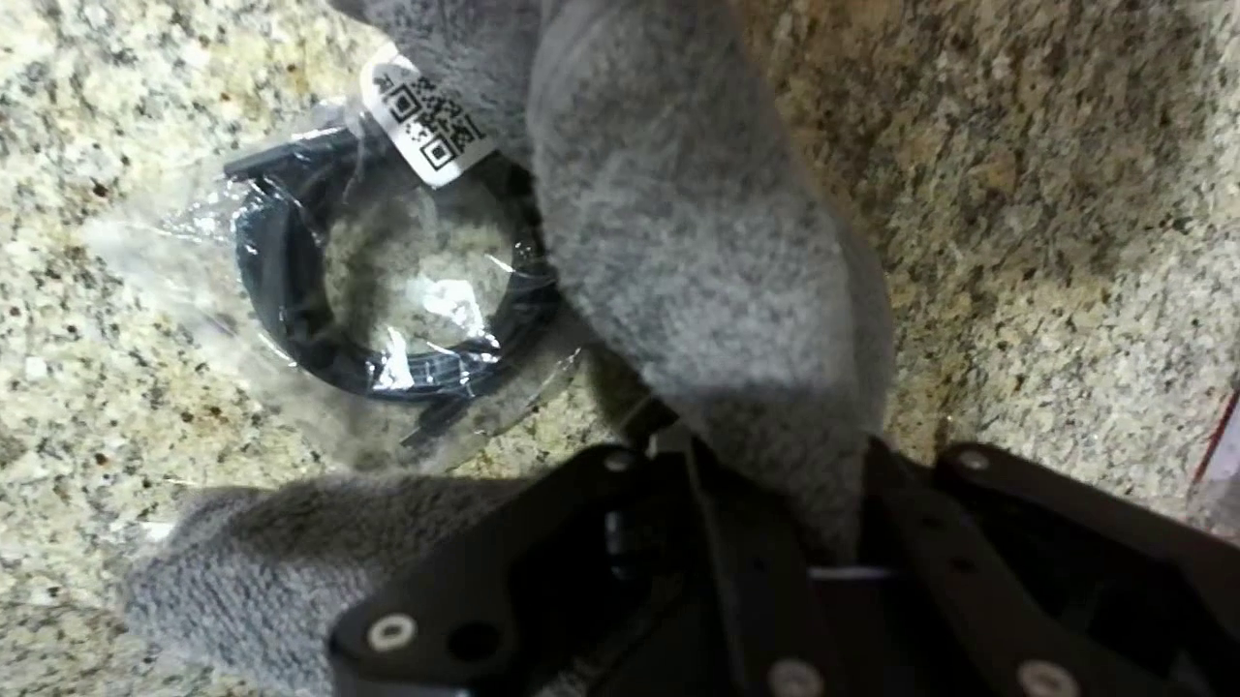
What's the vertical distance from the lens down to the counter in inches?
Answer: 12.5
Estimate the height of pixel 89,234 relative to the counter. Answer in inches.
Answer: 0.0
